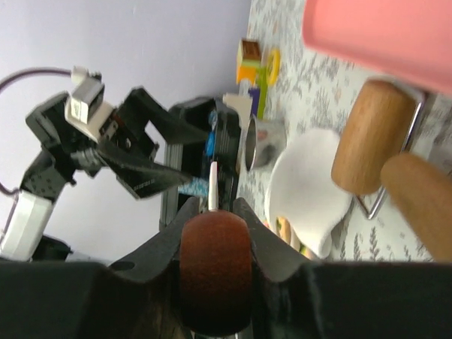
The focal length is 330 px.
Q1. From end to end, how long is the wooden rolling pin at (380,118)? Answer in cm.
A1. 6 cm

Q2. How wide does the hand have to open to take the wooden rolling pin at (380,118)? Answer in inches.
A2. 1 in

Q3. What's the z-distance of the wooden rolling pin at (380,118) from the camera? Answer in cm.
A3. 16 cm

